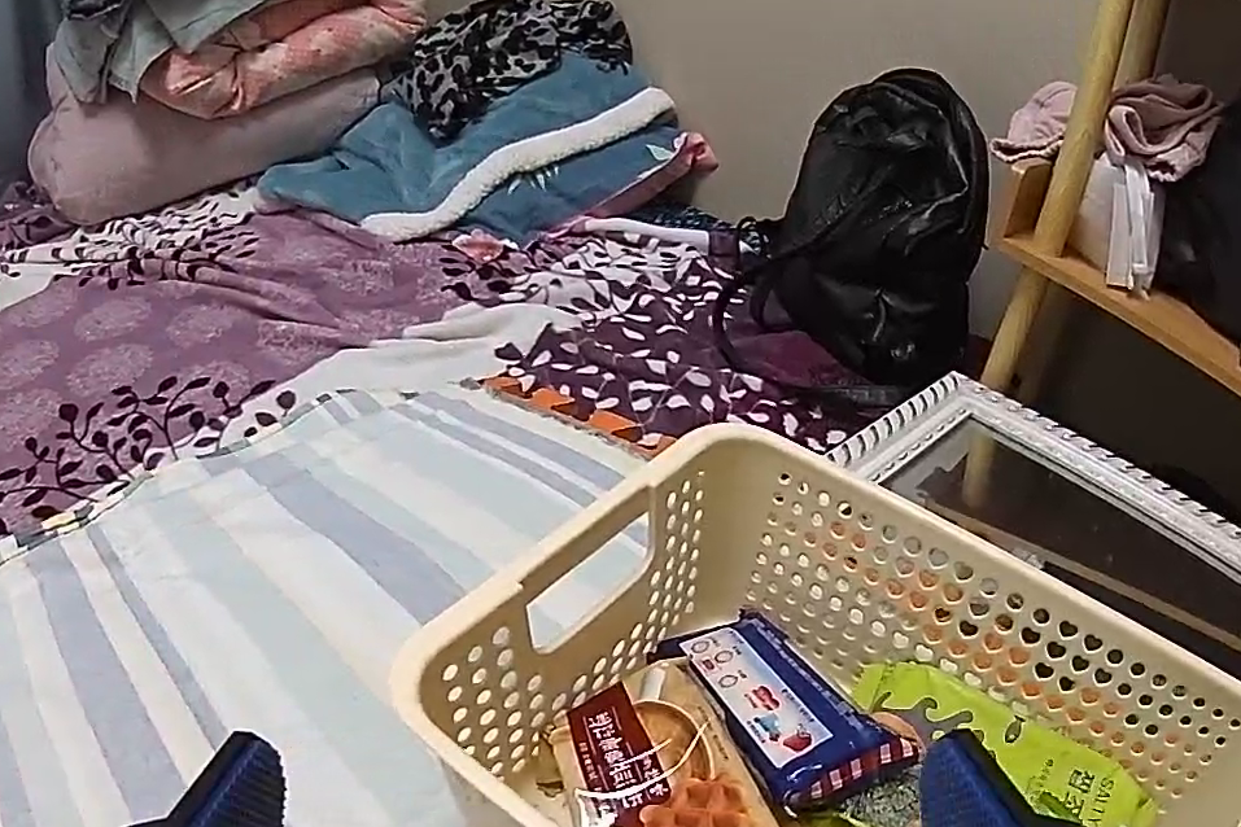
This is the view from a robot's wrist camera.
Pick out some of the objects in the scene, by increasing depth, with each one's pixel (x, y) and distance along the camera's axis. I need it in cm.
- packaged waffle: [811, 748], 26.6 cm
- black backpack: [877, 245], 68.7 cm
- pink pillow: [119, 157], 92.1 cm
- blue folded blanket: [558, 145], 98.1 cm

